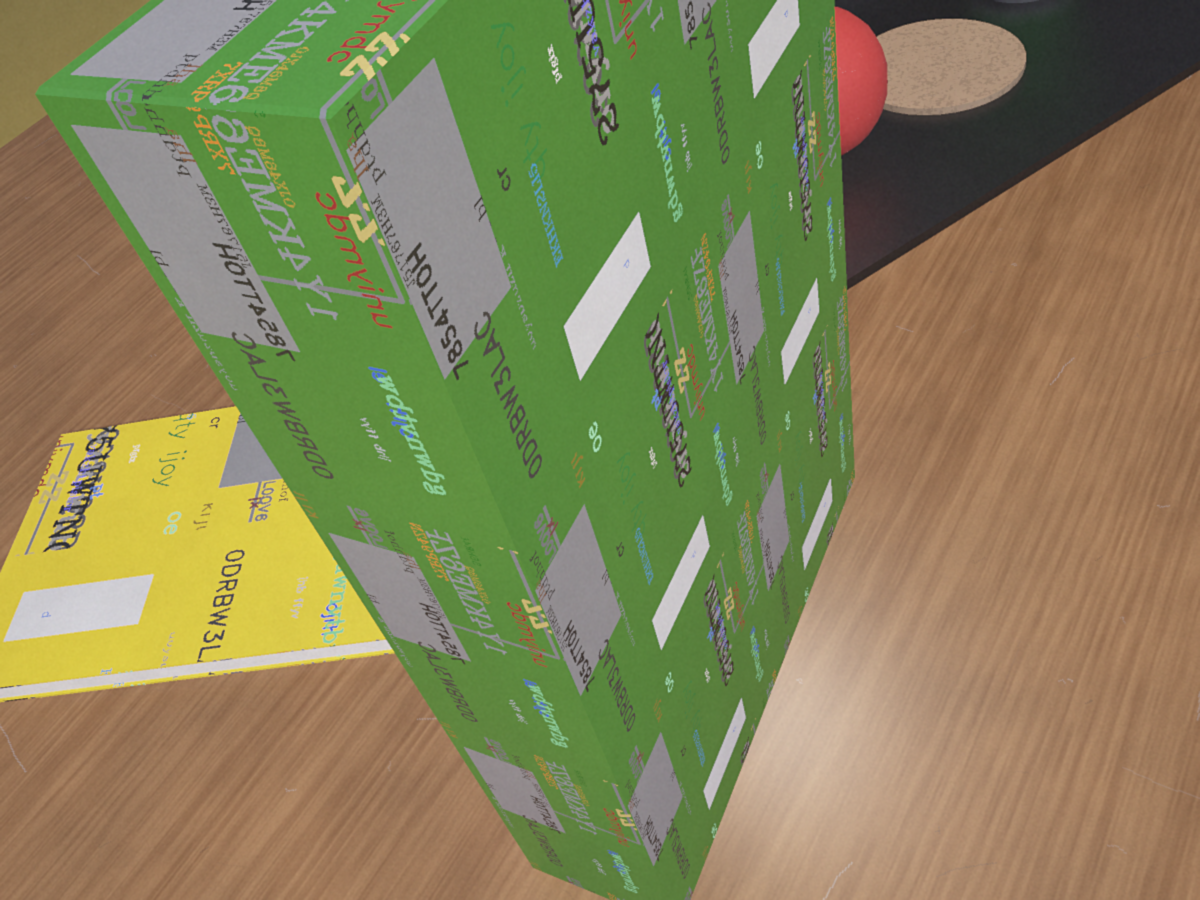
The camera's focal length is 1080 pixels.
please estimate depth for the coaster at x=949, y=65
61.9 centimeters
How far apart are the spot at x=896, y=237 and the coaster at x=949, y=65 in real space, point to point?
15.2 centimeters
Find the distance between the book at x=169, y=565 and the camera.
47.9 centimeters
